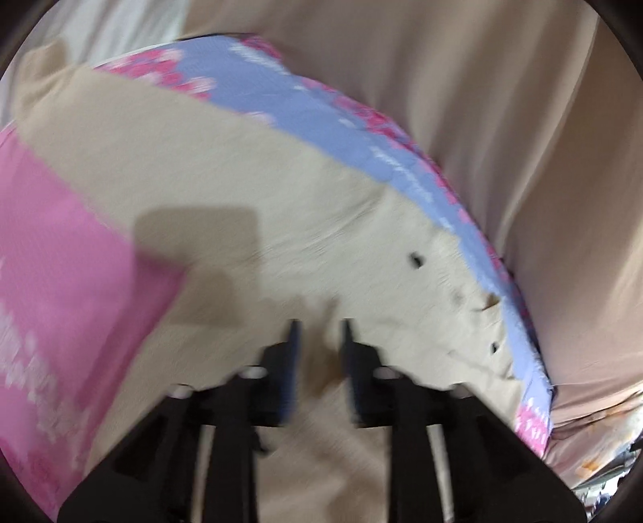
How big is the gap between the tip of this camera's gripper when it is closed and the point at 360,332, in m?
0.071

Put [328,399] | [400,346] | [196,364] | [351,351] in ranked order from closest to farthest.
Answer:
[351,351] → [196,364] → [328,399] → [400,346]

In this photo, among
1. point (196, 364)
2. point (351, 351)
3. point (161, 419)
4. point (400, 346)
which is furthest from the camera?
point (400, 346)

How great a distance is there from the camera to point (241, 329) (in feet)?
0.482

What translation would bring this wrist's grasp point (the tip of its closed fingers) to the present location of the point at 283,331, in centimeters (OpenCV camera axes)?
(-2.4, 1.0, 3.0)

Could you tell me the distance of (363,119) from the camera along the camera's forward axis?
33.8cm

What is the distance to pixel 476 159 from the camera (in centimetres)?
35.6

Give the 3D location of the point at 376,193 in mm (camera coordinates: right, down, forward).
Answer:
(59, -74, 247)

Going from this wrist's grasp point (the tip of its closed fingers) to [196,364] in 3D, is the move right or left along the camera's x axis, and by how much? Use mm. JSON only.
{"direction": "left", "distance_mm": 73}

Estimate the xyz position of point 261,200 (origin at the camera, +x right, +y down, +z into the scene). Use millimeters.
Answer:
(-46, -50, 188)

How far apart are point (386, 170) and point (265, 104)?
0.172m

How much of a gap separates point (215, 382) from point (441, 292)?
245 mm

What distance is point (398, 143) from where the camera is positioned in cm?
37.0

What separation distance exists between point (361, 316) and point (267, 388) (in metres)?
0.130

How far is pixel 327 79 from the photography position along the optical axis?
0.371m

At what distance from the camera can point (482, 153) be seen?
33.9 centimetres

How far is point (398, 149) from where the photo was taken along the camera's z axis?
353 millimetres

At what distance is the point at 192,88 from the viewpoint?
0.194 m

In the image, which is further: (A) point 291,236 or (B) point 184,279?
(A) point 291,236

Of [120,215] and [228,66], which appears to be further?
[228,66]

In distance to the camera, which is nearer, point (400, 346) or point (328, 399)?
point (328, 399)

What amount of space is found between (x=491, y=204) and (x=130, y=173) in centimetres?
55.3

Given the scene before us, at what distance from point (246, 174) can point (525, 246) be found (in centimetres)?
54.3

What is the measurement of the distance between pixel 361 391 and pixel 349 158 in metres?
0.249

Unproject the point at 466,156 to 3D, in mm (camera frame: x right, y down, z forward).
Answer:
(273, -200, 370)

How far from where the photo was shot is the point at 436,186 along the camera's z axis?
382 millimetres

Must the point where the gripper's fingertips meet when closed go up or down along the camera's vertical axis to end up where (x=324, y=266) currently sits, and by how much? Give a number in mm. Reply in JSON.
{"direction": "up", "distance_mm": 33}
